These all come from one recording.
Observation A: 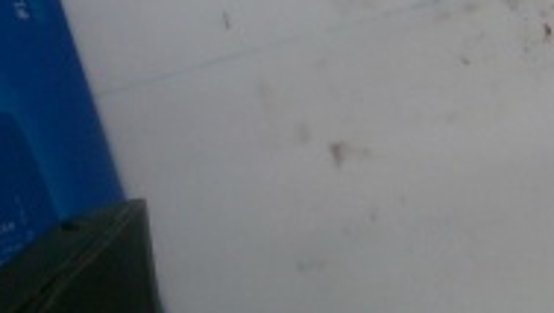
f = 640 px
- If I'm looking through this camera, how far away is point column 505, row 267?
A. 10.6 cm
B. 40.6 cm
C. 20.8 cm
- C
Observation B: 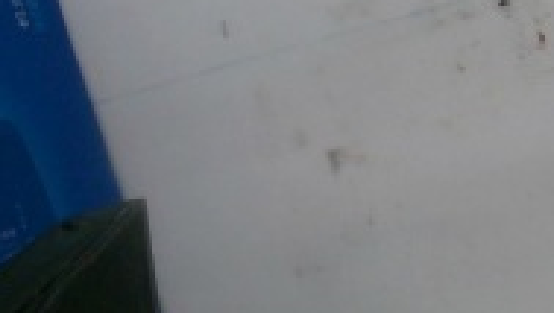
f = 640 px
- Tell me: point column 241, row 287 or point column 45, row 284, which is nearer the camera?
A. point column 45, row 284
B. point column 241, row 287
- A
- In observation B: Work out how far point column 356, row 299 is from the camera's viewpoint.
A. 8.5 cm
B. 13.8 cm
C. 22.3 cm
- C
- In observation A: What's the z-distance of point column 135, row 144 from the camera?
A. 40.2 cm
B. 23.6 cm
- B
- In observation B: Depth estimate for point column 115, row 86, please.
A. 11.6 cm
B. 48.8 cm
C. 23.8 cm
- C
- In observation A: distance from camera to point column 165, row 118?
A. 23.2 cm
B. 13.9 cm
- A
